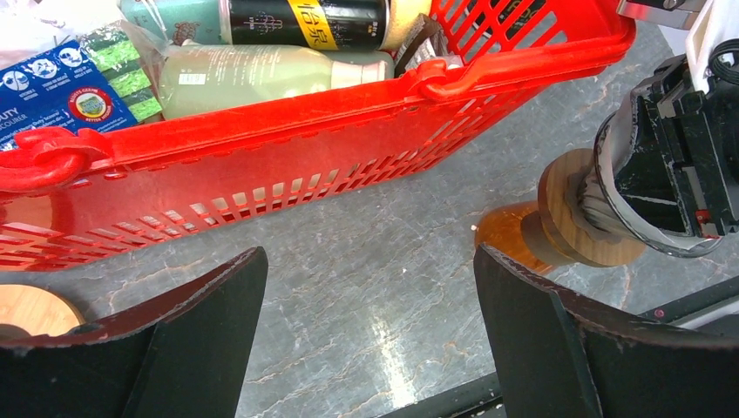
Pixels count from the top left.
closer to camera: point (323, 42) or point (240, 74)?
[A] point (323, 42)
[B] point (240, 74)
B
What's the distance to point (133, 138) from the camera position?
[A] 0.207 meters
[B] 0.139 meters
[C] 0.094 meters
B
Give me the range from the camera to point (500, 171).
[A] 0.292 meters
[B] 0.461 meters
B
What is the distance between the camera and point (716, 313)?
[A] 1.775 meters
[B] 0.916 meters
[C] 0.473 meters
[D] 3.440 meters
C
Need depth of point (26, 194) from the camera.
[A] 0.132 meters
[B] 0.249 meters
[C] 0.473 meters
A
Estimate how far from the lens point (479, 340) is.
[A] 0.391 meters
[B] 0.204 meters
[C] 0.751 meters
A
